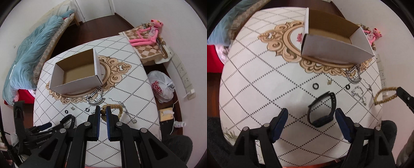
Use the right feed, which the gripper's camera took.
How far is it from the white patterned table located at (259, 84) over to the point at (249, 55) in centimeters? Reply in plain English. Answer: The point at (249, 55) lies at a distance from the white patterned table located at (259, 84) of about 8.6 centimetres.
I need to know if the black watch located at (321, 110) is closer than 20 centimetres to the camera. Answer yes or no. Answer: yes
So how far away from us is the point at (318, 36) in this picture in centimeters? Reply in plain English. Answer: The range from the camera to the point at (318, 36) is 11.1 centimetres.
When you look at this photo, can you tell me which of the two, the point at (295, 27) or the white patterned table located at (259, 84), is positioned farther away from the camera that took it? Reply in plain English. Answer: Ranking the point at (295, 27) and the white patterned table located at (259, 84) by depth, the farther comes out as the point at (295, 27).
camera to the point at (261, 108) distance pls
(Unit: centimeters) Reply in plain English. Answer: The distance between the lens and the point at (261, 108) is 13.5 centimetres.
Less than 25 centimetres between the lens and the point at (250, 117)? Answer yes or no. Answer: yes
